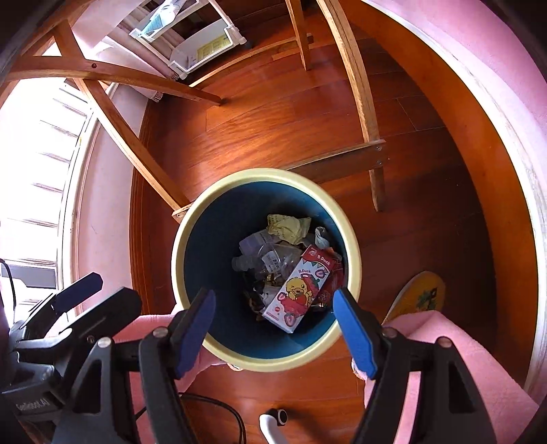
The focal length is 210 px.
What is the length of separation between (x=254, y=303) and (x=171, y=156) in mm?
631

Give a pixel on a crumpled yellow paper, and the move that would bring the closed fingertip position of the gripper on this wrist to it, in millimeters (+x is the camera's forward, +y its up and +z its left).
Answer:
(285, 227), offset (225, 50, -18)

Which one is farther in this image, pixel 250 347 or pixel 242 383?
pixel 242 383

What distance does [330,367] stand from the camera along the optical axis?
0.40 metres

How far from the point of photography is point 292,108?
0.52 metres

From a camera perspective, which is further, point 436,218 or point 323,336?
point 436,218

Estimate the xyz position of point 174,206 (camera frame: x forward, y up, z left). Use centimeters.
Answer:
(38.7, 5.9, 20.2)

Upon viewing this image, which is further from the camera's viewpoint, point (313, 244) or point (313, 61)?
point (313, 61)

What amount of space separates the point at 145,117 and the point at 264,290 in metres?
0.89

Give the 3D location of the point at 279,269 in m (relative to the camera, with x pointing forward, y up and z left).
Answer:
(0.353, -0.057, -0.009)

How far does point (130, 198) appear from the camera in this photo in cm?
59.9

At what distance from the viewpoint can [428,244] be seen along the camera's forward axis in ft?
1.18

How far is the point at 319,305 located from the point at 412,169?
364mm

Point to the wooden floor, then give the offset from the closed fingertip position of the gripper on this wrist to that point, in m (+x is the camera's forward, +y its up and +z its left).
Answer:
(260, 137), offset (0.412, 0.313, 0.041)

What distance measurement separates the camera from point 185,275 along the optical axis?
0.27m

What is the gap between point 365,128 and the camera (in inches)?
10.52

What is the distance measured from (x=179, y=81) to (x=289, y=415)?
4.323 feet

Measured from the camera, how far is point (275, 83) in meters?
0.55

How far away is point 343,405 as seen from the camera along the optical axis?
371mm
